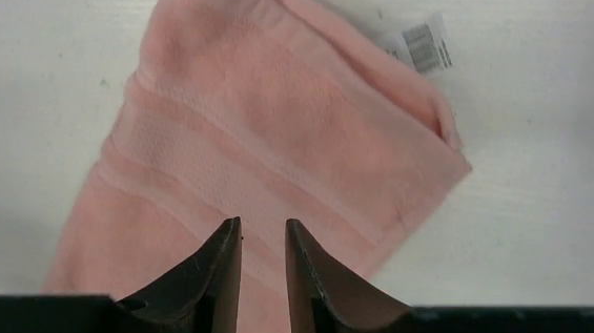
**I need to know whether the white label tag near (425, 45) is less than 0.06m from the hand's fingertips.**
no

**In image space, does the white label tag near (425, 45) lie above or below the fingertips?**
above

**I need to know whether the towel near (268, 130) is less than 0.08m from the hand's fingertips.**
no

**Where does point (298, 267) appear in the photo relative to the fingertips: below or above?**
below

